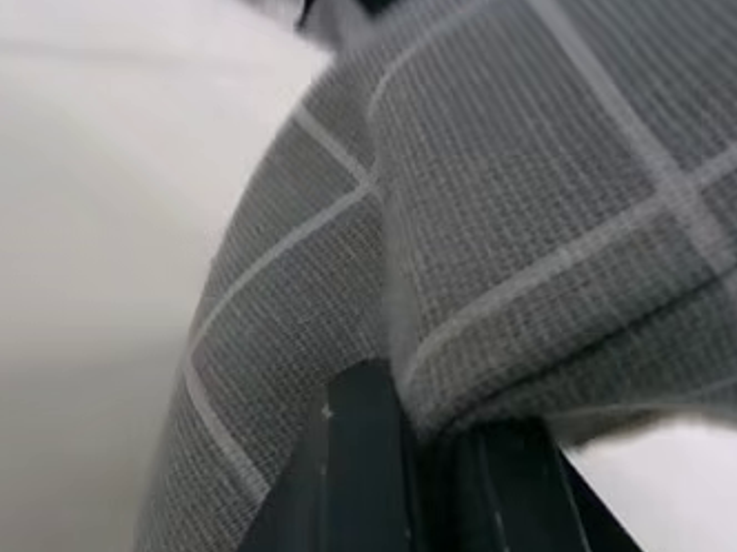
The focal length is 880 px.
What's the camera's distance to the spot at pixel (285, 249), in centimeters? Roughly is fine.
The depth is 12 cm.
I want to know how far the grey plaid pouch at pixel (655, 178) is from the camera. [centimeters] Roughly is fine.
Depth: 8 cm.
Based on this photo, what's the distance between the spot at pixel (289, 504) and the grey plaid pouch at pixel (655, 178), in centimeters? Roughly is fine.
It's about 4 cm.
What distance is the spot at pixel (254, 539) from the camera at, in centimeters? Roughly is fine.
7 cm or so.
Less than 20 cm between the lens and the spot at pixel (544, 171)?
Yes
